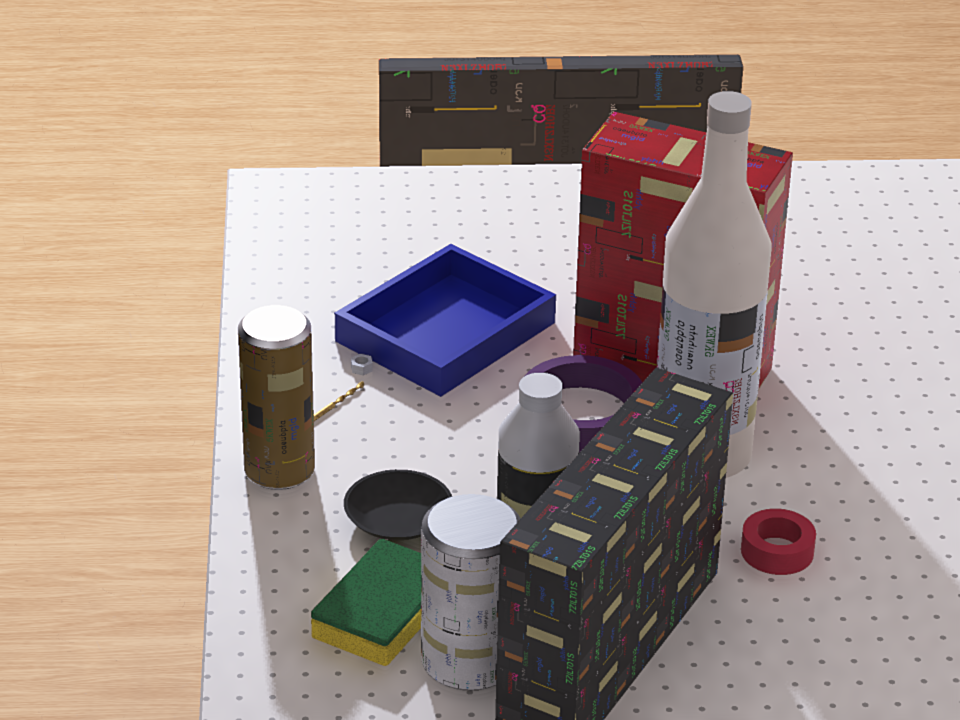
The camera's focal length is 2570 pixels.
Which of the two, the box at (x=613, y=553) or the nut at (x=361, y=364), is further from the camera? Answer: The nut
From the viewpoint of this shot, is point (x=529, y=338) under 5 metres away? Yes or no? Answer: Yes
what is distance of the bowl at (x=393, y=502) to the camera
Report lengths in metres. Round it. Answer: 1.9 metres
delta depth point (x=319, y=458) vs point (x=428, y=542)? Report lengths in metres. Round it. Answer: 0.3 metres
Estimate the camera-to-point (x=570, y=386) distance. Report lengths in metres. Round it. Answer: 2.0 metres
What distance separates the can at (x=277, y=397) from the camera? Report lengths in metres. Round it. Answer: 1.9 metres
